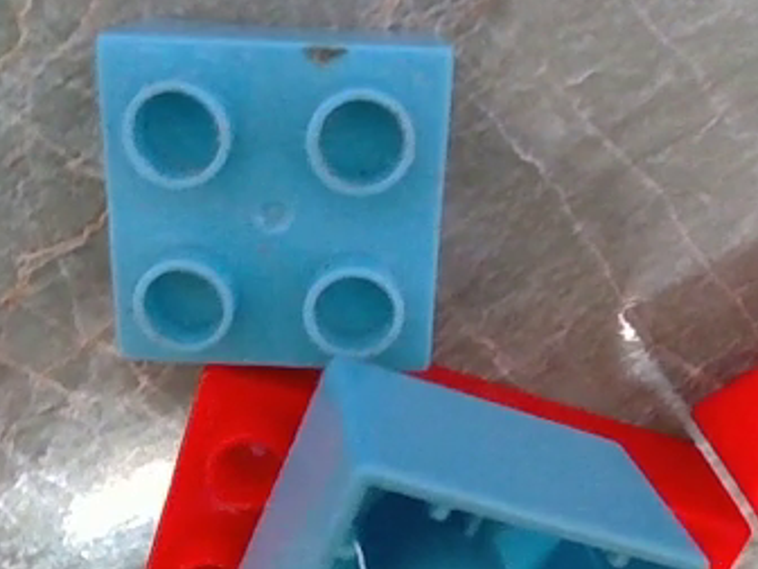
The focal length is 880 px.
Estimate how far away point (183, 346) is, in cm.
8.6
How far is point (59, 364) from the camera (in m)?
0.111
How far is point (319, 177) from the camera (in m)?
0.082
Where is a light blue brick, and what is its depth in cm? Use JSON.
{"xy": [274, 156], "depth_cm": 8.1}
